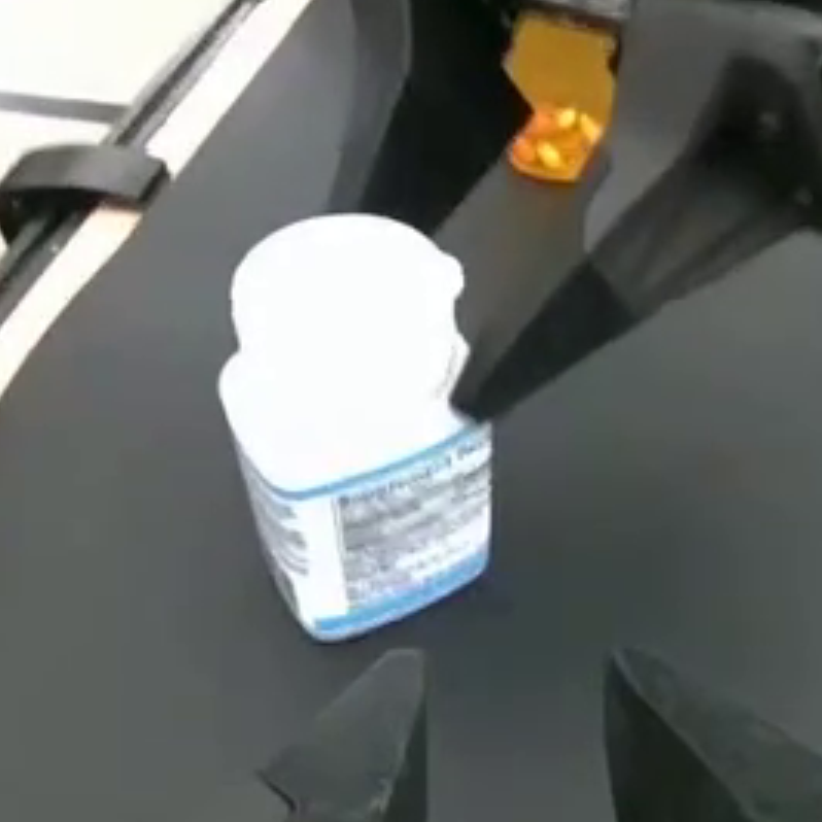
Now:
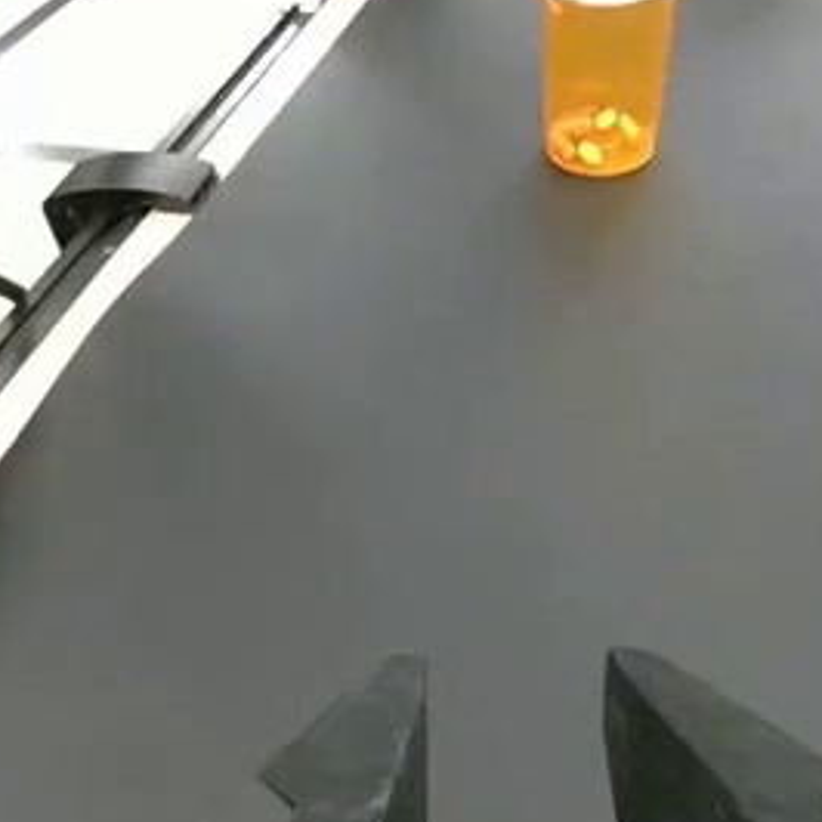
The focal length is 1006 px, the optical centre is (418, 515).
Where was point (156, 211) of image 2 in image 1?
[103, 209]
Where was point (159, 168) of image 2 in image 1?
[105, 164]
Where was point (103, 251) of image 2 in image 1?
[49, 250]
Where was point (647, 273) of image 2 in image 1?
hidden
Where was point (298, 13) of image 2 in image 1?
out of view
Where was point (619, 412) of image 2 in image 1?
[572, 436]
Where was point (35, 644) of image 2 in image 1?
out of view
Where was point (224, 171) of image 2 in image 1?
[174, 168]
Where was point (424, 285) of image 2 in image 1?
hidden
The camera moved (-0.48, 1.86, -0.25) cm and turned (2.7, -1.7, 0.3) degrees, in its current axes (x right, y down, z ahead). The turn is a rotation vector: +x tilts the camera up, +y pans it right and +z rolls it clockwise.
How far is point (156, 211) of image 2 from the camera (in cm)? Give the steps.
Same point in image 1: (103, 209)
Lens distortion: small
Without the rotation = (103, 209) rotated by (-2.7, 1.7, -0.3) degrees = (138, 264)
Disparity in y = 264 − 211 = 53 px
Pixels from centre = 264 − 515 = -251 px
Depth = (focal length × move down − pixels from centre × move ahead) ÷ disparity = (1006 × 1.86 − (-251) × (-0.25)) ÷ 53 = (1871.16 − 62.75) ÷ 53 = 1808.41 ÷ 53 = 34.1 cm
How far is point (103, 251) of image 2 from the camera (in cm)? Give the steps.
Same point in image 1: (49, 250)
Lens distortion: small
Without the rotation = (49, 250) rotated by (-2.7, 1.7, -0.3) degrees = (85, 304)
Disparity in y = 304 − 251 = 53 px
Pixels from centre = 304 − 515 = -211 px
Depth = (focal length × move down − pixels from centre × move ahead) ÷ disparity = (1006 × 1.86 − (-211) × (-0.25)) ÷ 53 = (1871.16 − 52.75) ÷ 53 = 1818.41 ÷ 53 = 34.3 cm
